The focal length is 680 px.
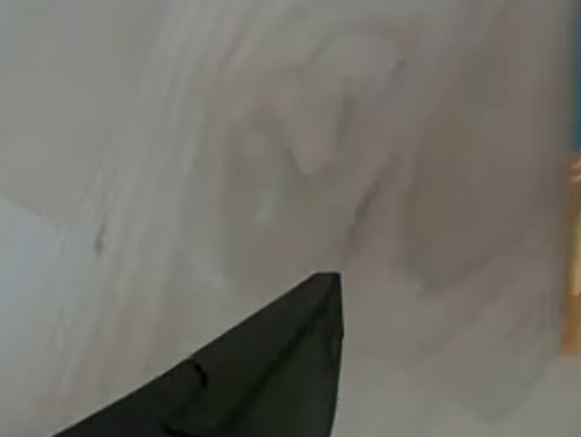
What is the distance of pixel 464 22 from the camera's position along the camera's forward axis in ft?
0.381

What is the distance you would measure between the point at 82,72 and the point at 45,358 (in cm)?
6.4

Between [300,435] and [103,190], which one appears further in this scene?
[103,190]

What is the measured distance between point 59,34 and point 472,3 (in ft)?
0.252

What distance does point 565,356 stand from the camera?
0.133 m

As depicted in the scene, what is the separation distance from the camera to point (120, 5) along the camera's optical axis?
0.130m

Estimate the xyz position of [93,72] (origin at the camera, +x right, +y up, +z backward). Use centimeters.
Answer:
(-3.6, 2.8, -13.5)

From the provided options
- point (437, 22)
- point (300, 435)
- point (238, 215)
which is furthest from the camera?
point (238, 215)

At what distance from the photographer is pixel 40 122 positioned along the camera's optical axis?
0.141 metres

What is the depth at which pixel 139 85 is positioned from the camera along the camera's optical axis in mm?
134

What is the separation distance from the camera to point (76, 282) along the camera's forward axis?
15.2cm

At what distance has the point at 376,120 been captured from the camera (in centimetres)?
12.6

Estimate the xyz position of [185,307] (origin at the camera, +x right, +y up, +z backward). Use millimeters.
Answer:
(-21, -18, -148)

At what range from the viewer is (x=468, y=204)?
0.418 ft

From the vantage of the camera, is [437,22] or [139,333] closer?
[437,22]

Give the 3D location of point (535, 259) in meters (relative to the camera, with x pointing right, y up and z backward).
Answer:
(0.048, -0.008, -0.128)

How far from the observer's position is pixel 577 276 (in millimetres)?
127

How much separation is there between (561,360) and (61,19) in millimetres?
117

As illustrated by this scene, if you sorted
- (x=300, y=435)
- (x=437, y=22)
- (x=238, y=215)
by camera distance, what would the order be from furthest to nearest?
(x=238, y=215) → (x=437, y=22) → (x=300, y=435)

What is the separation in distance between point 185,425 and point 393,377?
0.086 metres

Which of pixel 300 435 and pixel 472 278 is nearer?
pixel 300 435

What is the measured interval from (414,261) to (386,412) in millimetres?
35

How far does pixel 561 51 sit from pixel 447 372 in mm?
69
